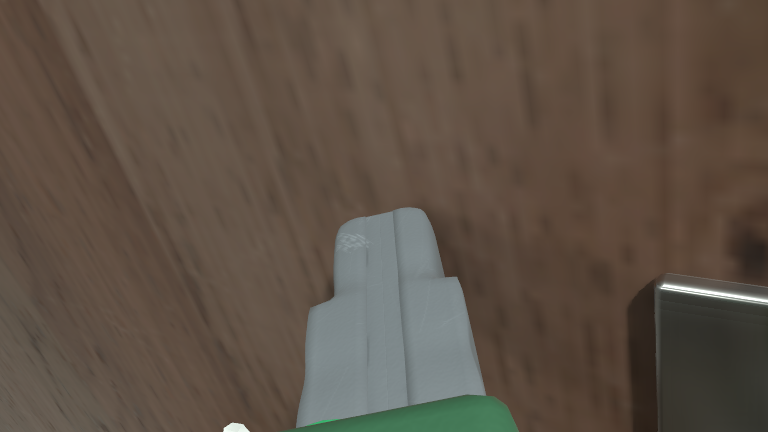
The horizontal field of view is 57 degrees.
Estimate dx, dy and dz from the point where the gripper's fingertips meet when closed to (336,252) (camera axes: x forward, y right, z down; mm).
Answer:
(-16, -12, -4)

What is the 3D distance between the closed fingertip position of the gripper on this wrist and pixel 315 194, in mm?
26

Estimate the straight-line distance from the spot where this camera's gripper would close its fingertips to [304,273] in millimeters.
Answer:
39

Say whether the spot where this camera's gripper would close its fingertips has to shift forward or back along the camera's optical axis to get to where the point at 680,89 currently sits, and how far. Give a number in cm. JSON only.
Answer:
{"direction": "back", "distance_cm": 4.9}

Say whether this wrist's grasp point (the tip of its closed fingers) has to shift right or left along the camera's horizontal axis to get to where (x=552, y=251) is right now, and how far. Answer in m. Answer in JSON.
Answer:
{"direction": "right", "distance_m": 0.032}

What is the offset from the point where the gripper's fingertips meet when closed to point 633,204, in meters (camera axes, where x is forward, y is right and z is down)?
(-0.032, 0.042, -0.013)

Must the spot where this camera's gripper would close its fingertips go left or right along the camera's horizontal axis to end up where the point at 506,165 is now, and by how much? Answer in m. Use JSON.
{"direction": "right", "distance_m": 0.021}

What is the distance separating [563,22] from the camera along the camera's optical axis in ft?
0.368

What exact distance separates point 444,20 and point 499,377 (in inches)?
3.61

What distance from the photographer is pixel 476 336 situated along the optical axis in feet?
0.553

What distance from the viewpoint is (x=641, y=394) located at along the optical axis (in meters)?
0.153

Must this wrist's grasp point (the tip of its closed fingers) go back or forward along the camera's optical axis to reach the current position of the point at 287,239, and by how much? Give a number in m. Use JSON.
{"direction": "forward", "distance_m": 0.025}

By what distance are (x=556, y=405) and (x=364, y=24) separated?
3.96 inches

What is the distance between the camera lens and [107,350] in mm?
290

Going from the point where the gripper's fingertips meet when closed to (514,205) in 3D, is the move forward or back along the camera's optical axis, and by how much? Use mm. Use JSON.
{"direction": "back", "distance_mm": 19}

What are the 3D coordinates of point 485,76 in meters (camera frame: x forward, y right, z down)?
(0.125, 0.018, -0.025)

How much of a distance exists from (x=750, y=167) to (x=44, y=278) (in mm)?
257

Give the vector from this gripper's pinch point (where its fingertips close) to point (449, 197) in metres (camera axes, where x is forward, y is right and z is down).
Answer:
(-0.012, 0.011, -0.015)

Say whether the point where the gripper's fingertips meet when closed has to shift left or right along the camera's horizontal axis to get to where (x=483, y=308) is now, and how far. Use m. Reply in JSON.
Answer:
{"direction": "right", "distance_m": 0.021}

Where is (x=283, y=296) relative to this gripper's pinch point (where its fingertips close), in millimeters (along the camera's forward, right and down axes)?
(42, -31, 12)
